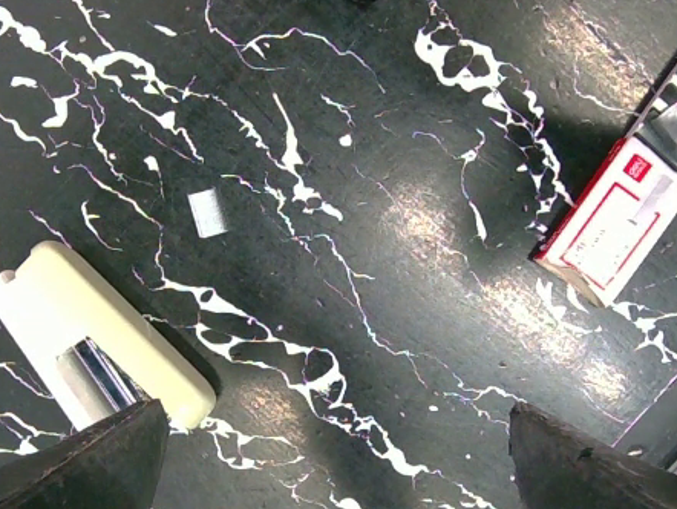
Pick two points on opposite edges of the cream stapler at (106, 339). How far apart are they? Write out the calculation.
Real size ~ 5.2 cm
Edge pixels: (52, 395), (136, 310)
Size in the image = sqrt((136 - 52)**2 + (395 - 310)**2) = 120 px
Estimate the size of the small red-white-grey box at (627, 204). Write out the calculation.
Real size ~ 6.8 cm
Edge pixels: (570, 283), (661, 159)
Size in the image = sqrt((661 - 570)**2 + (283 - 159)**2) = 154 px
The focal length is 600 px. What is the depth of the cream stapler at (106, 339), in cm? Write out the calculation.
Depth = focal length * real size / size in the image = 600 * 5.2 / 120 = 26.0 cm
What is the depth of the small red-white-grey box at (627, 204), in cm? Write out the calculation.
Depth = focal length * real size / size in the image = 600 * 6.8 / 154 = 26.5 cm
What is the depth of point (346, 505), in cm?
29.6
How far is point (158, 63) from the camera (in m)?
0.271
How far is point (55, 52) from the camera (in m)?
0.269
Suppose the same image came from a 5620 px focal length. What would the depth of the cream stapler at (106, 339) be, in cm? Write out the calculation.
Depth = focal length * real size / size in the image = 5620 * 5.2 / 120 = 243.5 cm
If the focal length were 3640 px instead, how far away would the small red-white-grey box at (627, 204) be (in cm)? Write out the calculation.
Depth = focal length * real size / size in the image = 3640 * 6.8 / 154 = 160.7 cm
